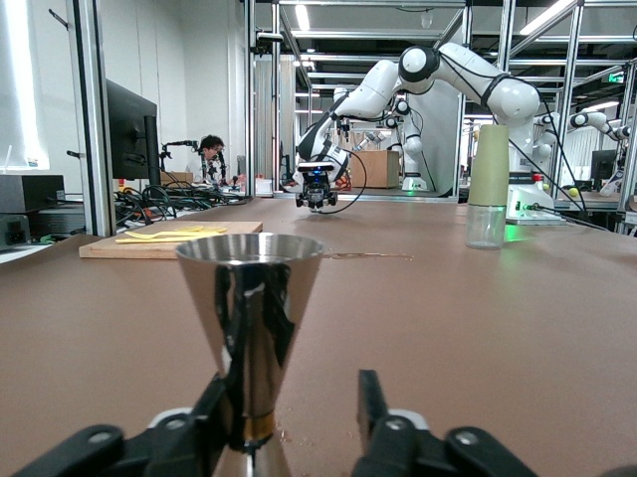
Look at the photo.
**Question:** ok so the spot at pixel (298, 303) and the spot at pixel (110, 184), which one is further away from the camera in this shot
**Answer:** spot at pixel (110, 184)

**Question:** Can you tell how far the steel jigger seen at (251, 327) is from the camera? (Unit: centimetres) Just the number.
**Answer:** 11.2

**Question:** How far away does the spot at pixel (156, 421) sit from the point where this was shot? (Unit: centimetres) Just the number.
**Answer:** 11.6

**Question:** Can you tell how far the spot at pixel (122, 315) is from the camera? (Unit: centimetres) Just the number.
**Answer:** 36.4

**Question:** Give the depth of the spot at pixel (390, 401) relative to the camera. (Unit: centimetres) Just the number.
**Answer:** 23.6

